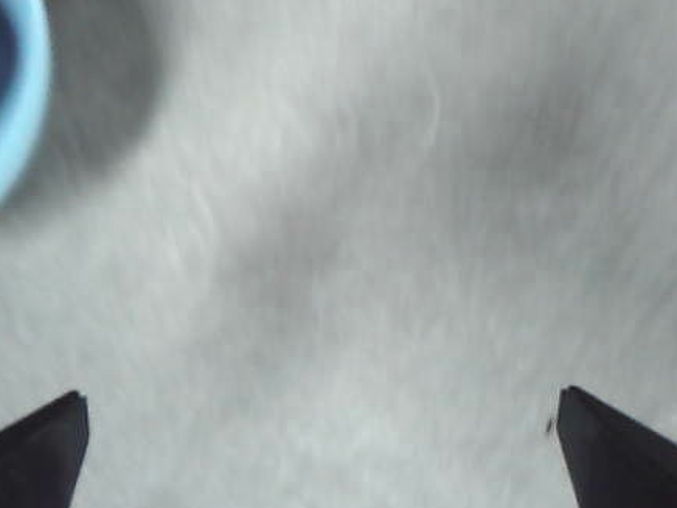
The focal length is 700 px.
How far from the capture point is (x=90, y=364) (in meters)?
0.22

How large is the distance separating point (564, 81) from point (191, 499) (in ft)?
0.62

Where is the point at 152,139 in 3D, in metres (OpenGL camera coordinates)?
(-0.059, 0.037, -0.221)

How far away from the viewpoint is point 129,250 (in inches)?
8.70

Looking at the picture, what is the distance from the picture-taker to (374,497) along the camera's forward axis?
237mm

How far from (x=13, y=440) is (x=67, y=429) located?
1.2cm

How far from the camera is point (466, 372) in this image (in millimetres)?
241

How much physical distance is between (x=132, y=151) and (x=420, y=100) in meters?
0.10

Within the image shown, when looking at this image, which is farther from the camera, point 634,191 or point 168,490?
point 634,191

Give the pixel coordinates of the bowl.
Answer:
(2, 106)

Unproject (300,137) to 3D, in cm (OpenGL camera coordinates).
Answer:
(-1.3, 3.8, -23.0)

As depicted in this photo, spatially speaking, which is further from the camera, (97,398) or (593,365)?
(593,365)

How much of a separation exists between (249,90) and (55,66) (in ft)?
0.20

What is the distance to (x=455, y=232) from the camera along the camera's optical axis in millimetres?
240

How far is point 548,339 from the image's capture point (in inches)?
9.70

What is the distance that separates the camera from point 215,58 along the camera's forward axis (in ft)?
0.74

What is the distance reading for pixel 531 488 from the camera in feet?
0.81

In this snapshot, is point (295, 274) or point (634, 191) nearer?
point (295, 274)
